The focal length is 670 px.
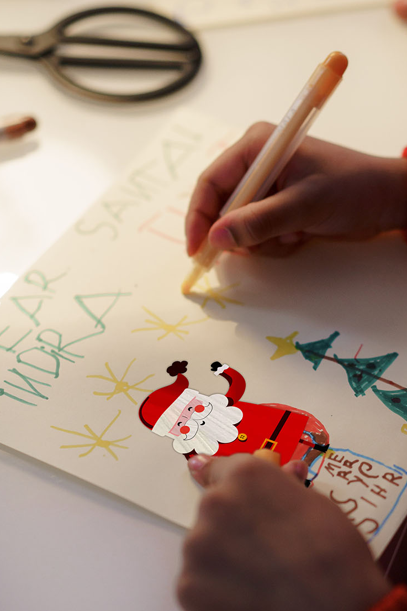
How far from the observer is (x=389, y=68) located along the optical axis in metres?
0.70

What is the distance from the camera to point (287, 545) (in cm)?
37

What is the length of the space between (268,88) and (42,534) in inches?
19.0

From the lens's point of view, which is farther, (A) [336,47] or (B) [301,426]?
(A) [336,47]

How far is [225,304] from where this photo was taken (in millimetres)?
513

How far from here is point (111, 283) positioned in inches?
20.6

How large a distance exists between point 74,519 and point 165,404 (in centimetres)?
9

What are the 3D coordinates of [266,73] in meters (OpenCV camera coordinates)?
(0.07, -0.24, 0.69)

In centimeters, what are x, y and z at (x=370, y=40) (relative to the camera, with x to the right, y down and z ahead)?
(18, -29, 73)

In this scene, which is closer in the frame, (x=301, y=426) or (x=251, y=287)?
(x=301, y=426)

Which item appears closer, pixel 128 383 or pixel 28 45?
pixel 128 383

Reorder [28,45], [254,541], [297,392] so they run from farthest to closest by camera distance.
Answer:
1. [28,45]
2. [297,392]
3. [254,541]

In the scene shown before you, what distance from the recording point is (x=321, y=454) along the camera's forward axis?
1.38 ft

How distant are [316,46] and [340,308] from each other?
13.8 inches

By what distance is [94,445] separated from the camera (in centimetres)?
43

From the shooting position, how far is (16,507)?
404 millimetres

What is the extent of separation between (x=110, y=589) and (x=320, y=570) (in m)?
0.12

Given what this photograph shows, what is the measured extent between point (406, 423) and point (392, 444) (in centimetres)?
2

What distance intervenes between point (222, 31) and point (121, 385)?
0.45 m

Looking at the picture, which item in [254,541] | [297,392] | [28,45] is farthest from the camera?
[28,45]

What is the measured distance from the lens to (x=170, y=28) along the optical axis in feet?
2.36

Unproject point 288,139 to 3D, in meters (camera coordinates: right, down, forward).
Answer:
(0.06, -0.12, 0.50)

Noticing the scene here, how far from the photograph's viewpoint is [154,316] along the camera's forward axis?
50 cm
